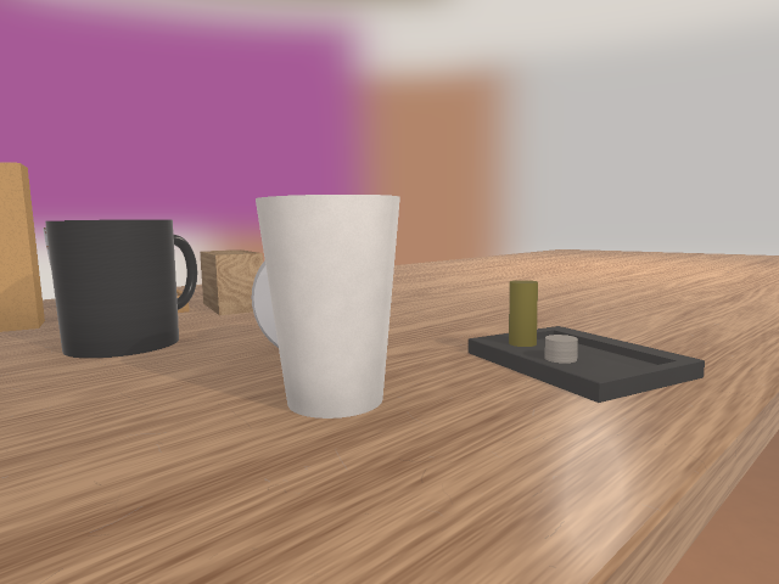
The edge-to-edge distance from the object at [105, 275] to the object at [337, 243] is 6 inches.
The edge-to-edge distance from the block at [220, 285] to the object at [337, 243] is 11 inches.
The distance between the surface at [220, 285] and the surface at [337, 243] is 14 inches.
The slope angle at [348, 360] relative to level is 84°.
